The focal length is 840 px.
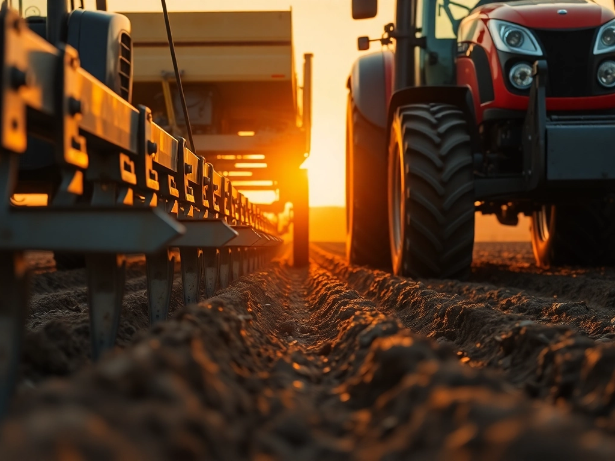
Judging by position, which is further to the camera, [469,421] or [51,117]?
[51,117]

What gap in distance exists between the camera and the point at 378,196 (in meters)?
7.97

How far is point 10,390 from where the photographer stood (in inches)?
73.9

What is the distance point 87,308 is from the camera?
4640mm

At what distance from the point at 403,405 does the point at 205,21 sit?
28.8 feet

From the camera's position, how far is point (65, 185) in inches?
97.7

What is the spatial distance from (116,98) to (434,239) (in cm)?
329

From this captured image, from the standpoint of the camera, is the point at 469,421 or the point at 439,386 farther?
the point at 439,386

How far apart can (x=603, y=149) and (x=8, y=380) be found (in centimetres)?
434

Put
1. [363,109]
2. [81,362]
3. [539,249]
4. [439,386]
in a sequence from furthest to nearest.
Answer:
[539,249]
[363,109]
[81,362]
[439,386]

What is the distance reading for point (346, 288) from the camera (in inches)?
221

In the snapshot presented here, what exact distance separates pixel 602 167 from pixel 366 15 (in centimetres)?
192

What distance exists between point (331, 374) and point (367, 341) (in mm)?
152

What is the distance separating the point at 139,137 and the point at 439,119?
308 centimetres

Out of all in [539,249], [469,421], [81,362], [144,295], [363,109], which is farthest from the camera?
[539,249]

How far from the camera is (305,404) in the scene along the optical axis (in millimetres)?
2035

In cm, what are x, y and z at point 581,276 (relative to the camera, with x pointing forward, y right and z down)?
(678, 216, 36)

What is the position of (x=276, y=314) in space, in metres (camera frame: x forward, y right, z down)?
(4.75, -0.17, 0.47)

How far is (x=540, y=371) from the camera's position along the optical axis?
93.3 inches

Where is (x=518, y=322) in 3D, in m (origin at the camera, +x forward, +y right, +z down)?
(3.23, 0.79, 0.35)

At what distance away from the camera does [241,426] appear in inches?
65.4

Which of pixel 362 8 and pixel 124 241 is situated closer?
pixel 124 241

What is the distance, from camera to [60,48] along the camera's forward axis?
2.32 meters
